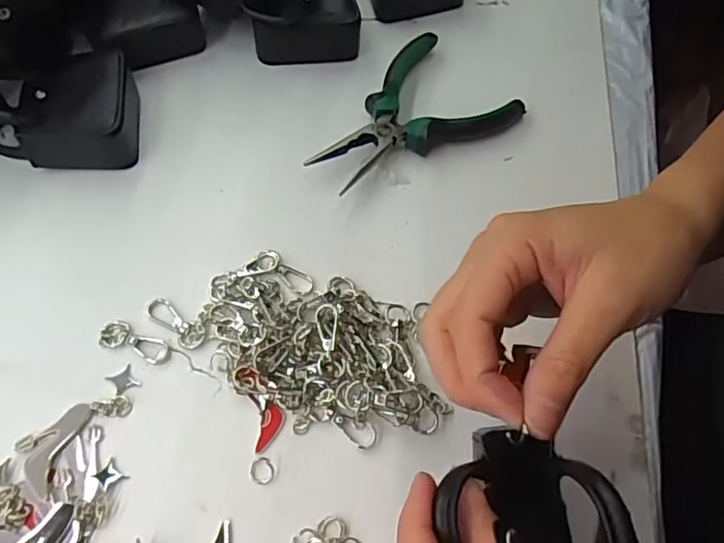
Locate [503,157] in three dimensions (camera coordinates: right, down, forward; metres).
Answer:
(0.099, -0.080, 0.395)

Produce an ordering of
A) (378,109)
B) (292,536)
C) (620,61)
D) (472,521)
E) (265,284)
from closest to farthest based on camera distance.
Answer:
(472,521)
(292,536)
(265,284)
(378,109)
(620,61)

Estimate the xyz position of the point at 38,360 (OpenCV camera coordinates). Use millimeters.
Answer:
(-175, 48, 306)

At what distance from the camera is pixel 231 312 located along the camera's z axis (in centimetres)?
31.6

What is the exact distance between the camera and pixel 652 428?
1.003 feet

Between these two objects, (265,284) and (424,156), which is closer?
(265,284)

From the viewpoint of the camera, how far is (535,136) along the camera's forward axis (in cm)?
40.4

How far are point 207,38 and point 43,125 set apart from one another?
14.6cm

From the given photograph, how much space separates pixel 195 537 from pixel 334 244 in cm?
17.7

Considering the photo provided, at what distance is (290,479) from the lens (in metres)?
0.28

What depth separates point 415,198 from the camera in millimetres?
373

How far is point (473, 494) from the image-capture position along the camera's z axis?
205 millimetres

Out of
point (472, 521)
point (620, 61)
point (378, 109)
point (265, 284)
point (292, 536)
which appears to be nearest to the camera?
point (472, 521)

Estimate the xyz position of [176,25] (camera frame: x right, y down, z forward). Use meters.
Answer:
(-0.131, -0.174, 0.399)

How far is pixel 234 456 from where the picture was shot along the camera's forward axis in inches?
11.33

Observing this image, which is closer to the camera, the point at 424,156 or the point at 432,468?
the point at 432,468

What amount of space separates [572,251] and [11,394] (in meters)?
0.28

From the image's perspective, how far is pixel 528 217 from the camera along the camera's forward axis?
0.23 m

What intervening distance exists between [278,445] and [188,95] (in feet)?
0.84

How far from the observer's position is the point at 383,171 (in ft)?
1.25

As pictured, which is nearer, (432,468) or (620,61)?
(432,468)

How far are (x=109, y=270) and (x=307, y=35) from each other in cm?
21.2
